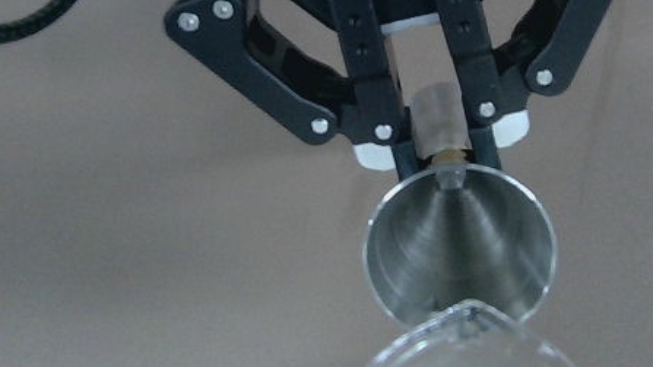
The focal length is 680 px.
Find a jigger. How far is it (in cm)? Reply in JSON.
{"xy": [459, 231], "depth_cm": 19.6}
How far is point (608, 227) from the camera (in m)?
0.351
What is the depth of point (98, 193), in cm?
37.1
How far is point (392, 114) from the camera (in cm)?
19.1
